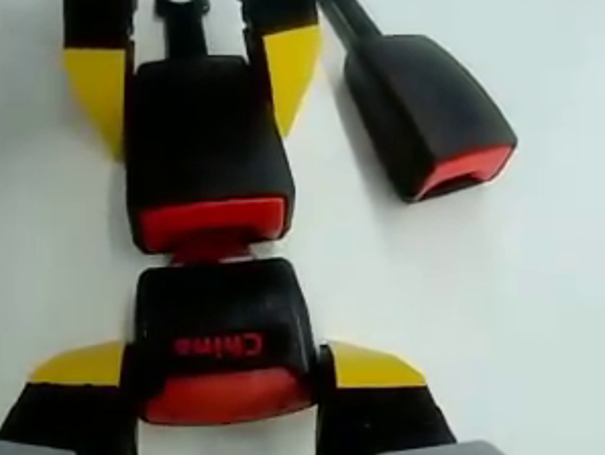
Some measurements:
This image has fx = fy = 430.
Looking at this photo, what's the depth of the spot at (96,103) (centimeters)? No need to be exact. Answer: 13 cm
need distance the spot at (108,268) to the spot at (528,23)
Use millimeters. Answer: 313 mm
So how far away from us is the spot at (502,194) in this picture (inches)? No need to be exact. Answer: 8 in
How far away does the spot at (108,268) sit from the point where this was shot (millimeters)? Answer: 137 mm
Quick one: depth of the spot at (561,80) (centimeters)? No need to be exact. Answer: 25 cm
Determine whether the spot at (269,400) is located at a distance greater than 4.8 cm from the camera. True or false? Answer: true
